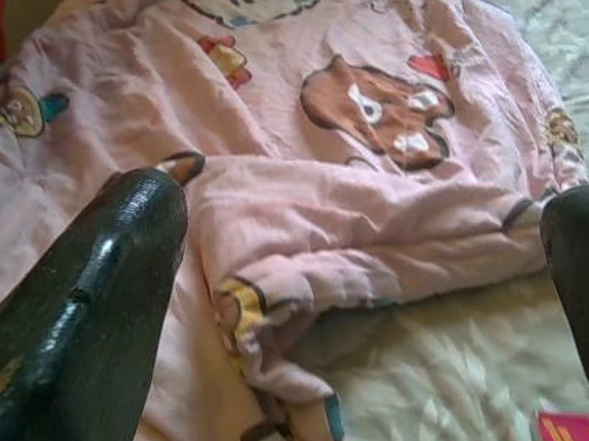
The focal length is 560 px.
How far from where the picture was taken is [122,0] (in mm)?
819

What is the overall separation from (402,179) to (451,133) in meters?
0.192

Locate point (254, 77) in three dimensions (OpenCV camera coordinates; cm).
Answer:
(-5.1, -18.4, 71.3)

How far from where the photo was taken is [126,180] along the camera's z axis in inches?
3.75

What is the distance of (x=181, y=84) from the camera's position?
2.228 ft

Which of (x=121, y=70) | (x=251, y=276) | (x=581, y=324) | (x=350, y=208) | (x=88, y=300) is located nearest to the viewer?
(x=88, y=300)

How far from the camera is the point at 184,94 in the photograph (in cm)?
66.5

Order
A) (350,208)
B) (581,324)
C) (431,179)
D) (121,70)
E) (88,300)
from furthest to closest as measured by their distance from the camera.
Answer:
(121,70) → (431,179) → (350,208) → (581,324) → (88,300)

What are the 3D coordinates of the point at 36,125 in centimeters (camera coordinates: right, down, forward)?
(-28.0, -10.4, 61.8)

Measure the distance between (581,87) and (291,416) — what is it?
0.650 m

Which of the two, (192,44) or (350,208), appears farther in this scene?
(192,44)

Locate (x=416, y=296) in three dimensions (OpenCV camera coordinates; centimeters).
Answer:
(10.2, 6.2, 46.4)

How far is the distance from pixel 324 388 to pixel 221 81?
418 millimetres

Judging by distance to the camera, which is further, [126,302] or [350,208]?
[350,208]

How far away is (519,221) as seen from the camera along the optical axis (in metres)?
0.488

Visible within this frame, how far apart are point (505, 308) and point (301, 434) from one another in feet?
0.713

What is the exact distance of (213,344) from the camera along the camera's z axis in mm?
370

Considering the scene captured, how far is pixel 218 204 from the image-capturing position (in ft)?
1.435

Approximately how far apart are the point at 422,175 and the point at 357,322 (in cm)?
19.5

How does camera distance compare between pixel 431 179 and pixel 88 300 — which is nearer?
pixel 88 300

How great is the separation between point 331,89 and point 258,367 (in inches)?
16.59

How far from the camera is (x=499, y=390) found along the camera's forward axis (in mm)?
426

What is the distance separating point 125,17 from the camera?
80.1 cm
